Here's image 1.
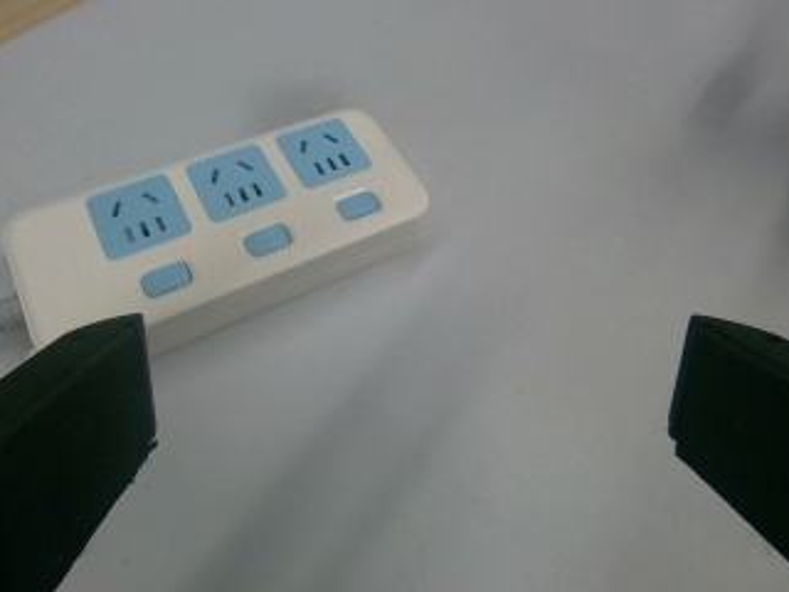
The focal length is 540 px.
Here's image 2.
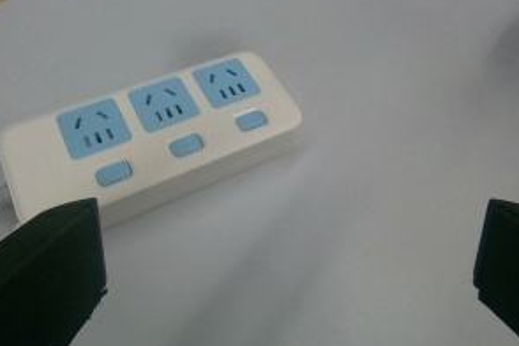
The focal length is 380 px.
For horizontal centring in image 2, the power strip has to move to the right.
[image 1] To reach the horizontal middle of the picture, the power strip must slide right.
